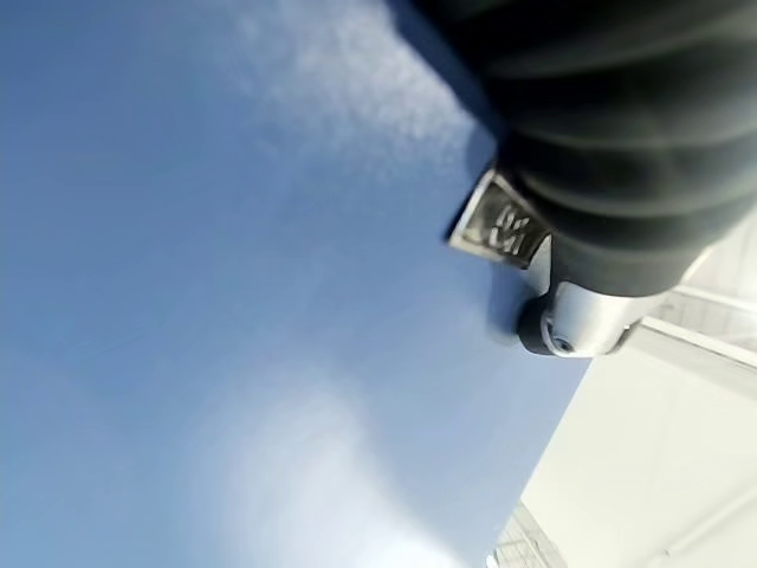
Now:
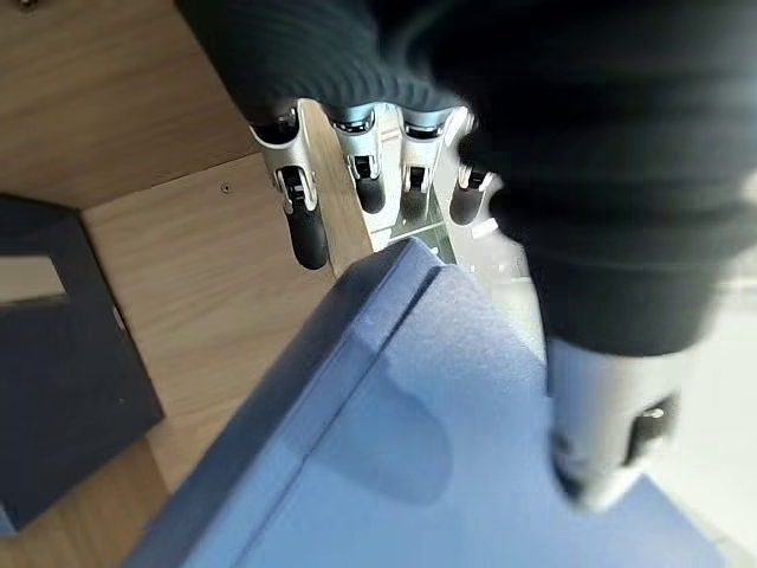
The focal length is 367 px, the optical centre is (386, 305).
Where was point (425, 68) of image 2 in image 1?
on the gripper
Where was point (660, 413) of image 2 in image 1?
moved
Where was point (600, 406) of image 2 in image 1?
moved
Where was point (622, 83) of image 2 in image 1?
on the gripper
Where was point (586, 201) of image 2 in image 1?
on the gripper
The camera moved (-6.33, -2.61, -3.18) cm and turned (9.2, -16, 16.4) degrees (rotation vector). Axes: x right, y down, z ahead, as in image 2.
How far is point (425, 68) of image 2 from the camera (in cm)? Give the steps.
Match in image 1: it moves with the camera, so can't triangulate
Depth by eye ≈ 6.5 cm
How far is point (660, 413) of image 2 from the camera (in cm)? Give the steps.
Match in image 1: it moved, so can't triangulate
Depth by eye ≈ 8.2 cm
